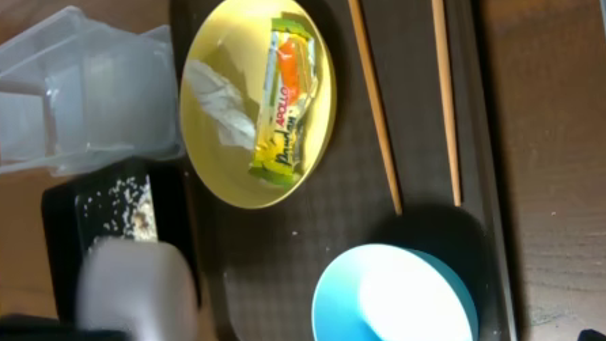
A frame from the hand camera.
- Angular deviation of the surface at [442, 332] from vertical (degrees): 85
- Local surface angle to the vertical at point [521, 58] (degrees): 90
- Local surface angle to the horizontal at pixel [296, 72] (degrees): 10
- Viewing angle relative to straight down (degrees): 40
